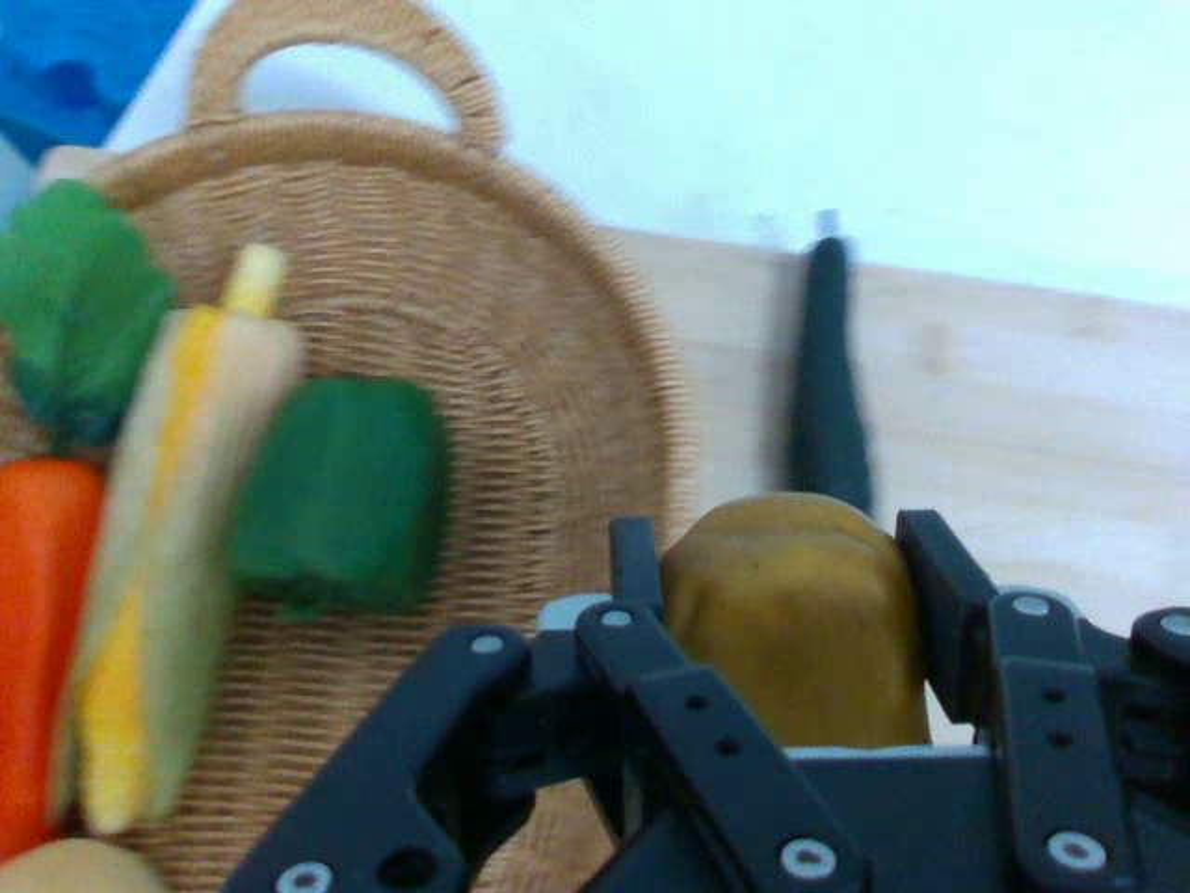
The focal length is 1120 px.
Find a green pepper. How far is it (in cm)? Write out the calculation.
Position in the image: (341, 519)
Endpoints: (335, 606), (347, 379)
Size in pixels = sqrt((347 - 335)**2 + (606 - 379)**2) = 227 px
True size ~ 7.8 cm
Distance = focal length * true size / size in pixels = 1120 * 7.8 / 227 = 38.5 cm
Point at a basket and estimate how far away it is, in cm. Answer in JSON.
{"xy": [443, 274], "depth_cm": 43.8}
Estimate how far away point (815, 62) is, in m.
0.499
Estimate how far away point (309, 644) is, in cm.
41.9
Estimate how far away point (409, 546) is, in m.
0.373
